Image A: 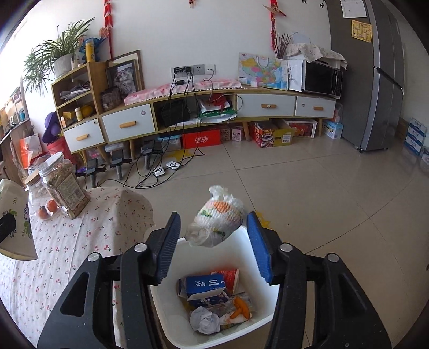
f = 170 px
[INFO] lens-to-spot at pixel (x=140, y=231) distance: 0.444 m
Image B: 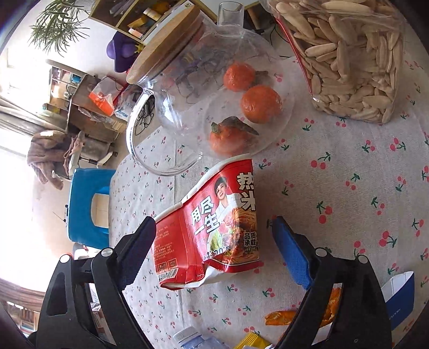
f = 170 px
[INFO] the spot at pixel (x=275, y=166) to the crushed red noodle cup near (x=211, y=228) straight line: 0.077 m
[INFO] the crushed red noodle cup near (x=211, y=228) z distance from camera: 0.107 m
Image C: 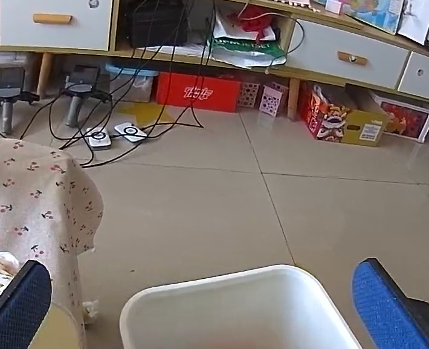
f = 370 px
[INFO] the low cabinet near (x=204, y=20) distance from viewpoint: 1.149 m
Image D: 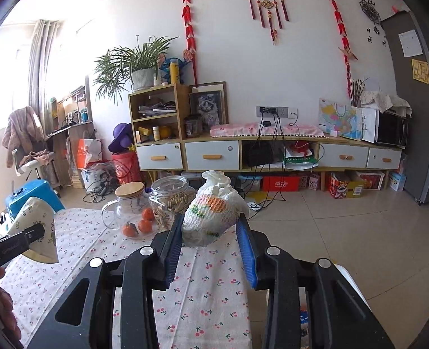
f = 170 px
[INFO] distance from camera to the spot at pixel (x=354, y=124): 1.024 m
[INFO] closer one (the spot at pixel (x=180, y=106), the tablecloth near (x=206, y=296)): The tablecloth near (x=206, y=296)
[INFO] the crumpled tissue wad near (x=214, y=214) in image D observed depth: 0.107 m
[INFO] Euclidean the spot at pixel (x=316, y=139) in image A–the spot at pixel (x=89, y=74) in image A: 1.851 m
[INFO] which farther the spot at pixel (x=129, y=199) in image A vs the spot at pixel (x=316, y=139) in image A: The spot at pixel (x=316, y=139) in image A
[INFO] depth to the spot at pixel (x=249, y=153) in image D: 1.144 m
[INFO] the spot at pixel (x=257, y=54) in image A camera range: 1.042 m
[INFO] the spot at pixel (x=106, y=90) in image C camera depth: 1.134 m
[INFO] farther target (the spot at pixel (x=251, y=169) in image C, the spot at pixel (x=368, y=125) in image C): The spot at pixel (x=368, y=125) in image C
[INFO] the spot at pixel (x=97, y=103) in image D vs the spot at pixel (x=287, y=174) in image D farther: The spot at pixel (x=97, y=103) in image D
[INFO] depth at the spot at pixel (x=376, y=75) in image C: 1.224 m
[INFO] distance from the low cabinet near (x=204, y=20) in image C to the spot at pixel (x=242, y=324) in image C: 0.995 m
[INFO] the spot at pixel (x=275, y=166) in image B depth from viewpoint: 0.139 m
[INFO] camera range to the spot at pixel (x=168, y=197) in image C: 0.879 m
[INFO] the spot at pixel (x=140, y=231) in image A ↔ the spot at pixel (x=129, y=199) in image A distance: 0.106 m
